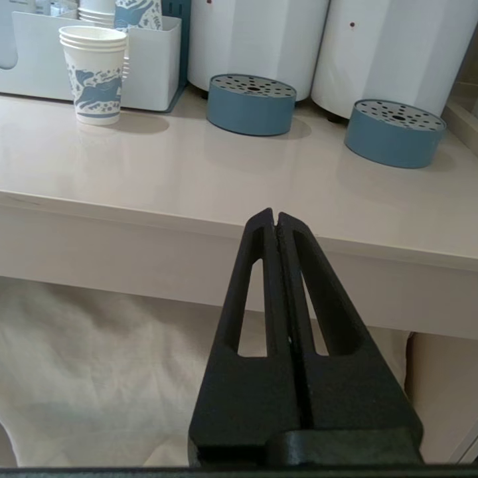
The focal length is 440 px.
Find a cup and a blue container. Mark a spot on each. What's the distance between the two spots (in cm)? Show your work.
Cup: pixel (94, 45), depth ≈ 47.4 cm
Blue container: pixel (395, 131), depth ≈ 52.1 cm
Gap in the image plane ≈ 35.6 cm
Depth gap = 52.1 − 47.4 = 4.7 cm
Total distance = √(gap in the image plane² + depth gap²) = √(35.6² + 4.7²) = 35.9 cm
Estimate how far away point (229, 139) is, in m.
0.549
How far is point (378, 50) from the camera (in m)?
0.579
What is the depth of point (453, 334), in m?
0.446
